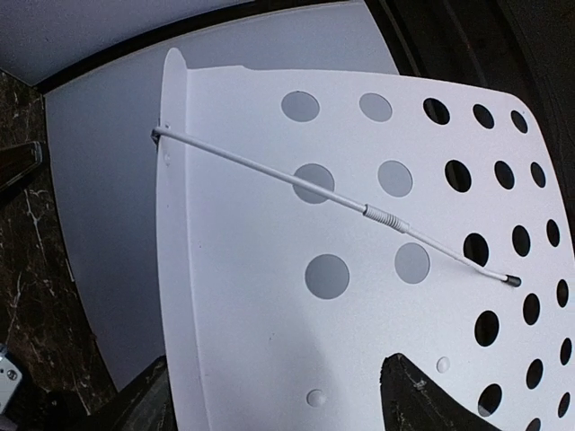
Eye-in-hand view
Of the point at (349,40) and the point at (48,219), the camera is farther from the point at (349,40).
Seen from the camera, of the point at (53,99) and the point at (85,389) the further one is the point at (53,99).
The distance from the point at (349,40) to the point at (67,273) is 0.93 m.
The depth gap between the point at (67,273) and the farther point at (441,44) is 1.09 m.
